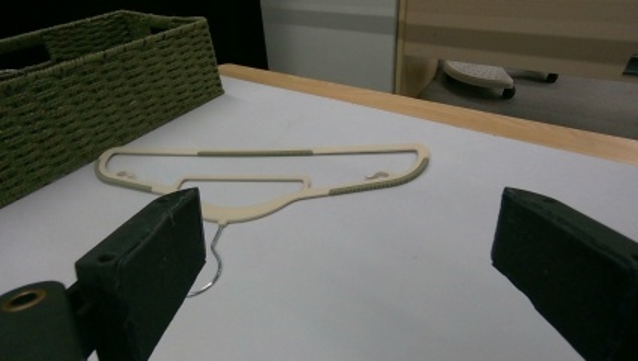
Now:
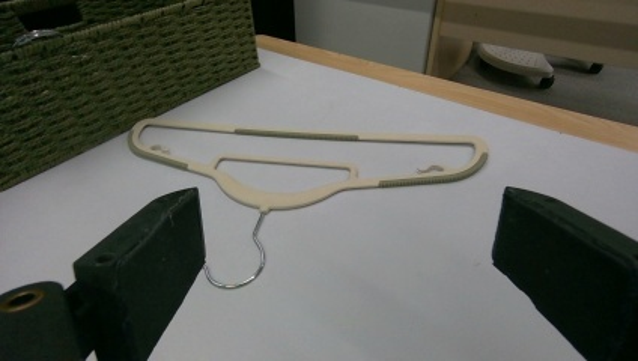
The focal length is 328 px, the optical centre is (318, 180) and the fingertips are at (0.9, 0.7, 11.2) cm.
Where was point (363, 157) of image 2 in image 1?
[316, 169]
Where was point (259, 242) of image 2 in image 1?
[216, 253]
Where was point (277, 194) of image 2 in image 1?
[235, 208]
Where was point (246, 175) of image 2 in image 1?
[206, 193]
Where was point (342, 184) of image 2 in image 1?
[295, 195]
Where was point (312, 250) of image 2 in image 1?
[266, 256]
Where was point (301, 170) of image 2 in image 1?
[258, 185]
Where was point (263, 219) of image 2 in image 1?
[221, 232]
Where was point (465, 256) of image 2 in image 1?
[416, 252]
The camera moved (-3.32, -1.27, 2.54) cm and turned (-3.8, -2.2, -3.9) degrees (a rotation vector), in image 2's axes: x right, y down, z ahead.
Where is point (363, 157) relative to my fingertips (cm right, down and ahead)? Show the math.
Same point in image 1: (316, 169)
Lens distortion: small
With the camera's turn undone = (316, 169) rotated by (3.8, 2.2, 3.9) degrees = (330, 147)
Disparity in x = 330 − 363 = -33 px
Pixels from centre = 330 − 318 = 12 px
Depth = (focal length × move right − pixels from centre × move ahead) ÷ disparity = (328 × (-3.32) − 12 × 2.54) ÷ (-33) = (-1088.96 − 30.48) ÷ (-33) = -1119.44 ÷ (-33) = 33.9 cm
Right of the camera = (x − centre x) × depth ÷ focal length = (363 − 318) × 33.9 ÷ 328 = 4.7 cm
Down from the camera = (y − centre y) × depth ÷ focal length = (157 − 180) × 33.9 ÷ 328 = -2.4 cm
Offset = (right, down, depth) − fingertips = (4.7, -2.4, 33.9) − (0.9, 0.7, 11.2) = (3.8, -3.1, 22.7) cm
Would closing now pinch that exact spot? no
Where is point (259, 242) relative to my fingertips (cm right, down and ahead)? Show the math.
Same point in image 1: (216, 253)
Lens distortion: small
With the camera's turn undone = (216, 253) rotated by (3.8, 2.2, 3.9) degrees = (227, 223)
Disparity in x = 227 − 259 = -32 px
Pixels from centre = 227 − 318 = -91 px
Depth = (focal length × move right − pixels from centre × move ahead) ÷ disparity = (328 × (-3.32) − (-91) × 2.54) ÷ (-32) = (-1088.96 − (-231.14)) ÷ (-32) = -857.82 ÷ (-32) = 26.8 cm
Right of the camera = (x − centre x) × depth ÷ focal length = (259 − 318) × 26.8 ÷ 328 = -4.8 cm
Down from the camera = (y − centre y) × depth ÷ focal length = (242 − 180) × 26.8 ÷ 328 = 5.1 cm
Offset = (right, down, depth) − fingertips = (-4.8, 5.1, 26.8) − (0.9, 0.7, 11.2) = (-5.7, 4.4, 15.6) cm
Would closing now pinch that exact spot? no
